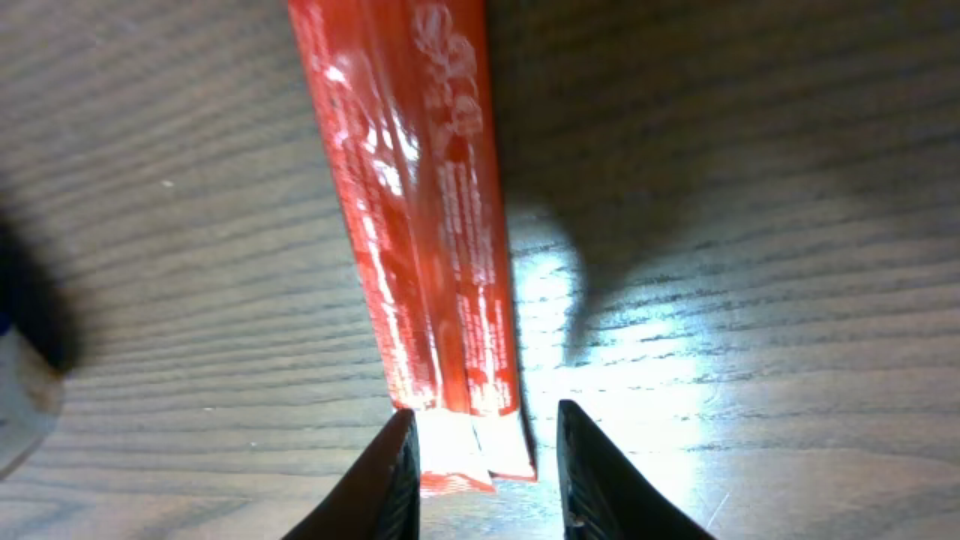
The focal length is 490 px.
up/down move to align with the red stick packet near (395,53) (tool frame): Up: 2.8 inches
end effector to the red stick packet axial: 0.3 inches
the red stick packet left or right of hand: Left
